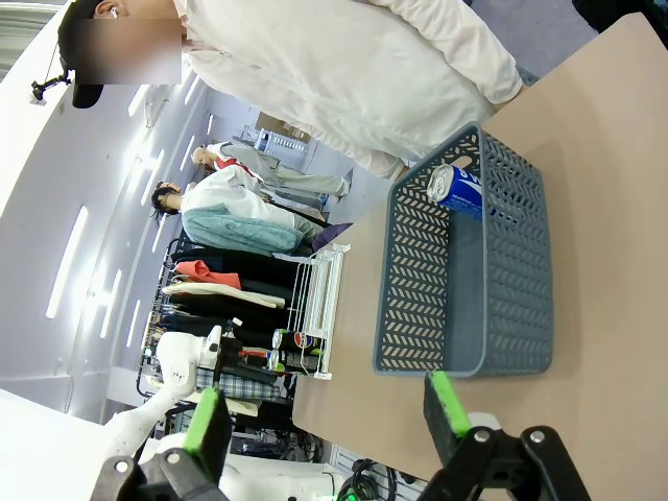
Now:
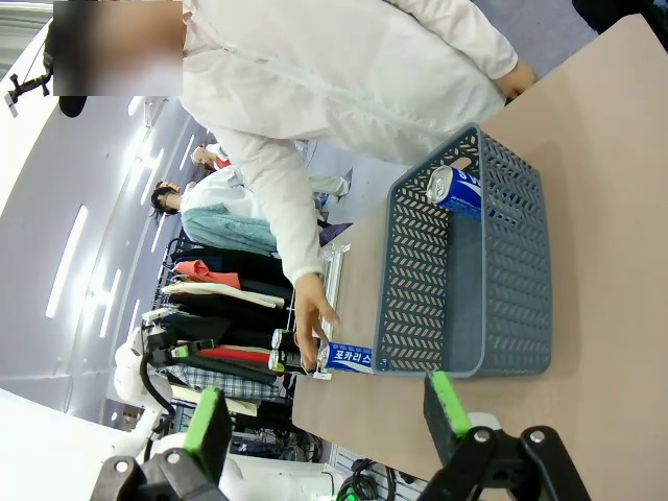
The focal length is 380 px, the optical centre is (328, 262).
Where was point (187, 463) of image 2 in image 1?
on the gripper
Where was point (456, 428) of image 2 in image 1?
on the gripper
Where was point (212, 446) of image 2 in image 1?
on the gripper
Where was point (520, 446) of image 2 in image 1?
on the gripper
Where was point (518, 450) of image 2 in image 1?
on the gripper
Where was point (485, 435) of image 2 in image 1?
on the gripper
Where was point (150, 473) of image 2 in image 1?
on the gripper
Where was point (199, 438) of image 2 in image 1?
on the gripper
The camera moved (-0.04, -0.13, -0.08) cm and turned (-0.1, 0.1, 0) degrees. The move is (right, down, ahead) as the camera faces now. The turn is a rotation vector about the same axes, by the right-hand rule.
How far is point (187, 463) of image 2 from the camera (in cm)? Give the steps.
Match in image 1: it moves with the camera, so can't triangulate
Estimated depth ≈ 8.5 cm
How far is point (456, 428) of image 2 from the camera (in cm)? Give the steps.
Match in image 1: it moves with the camera, so can't triangulate
Estimated depth ≈ 10.0 cm
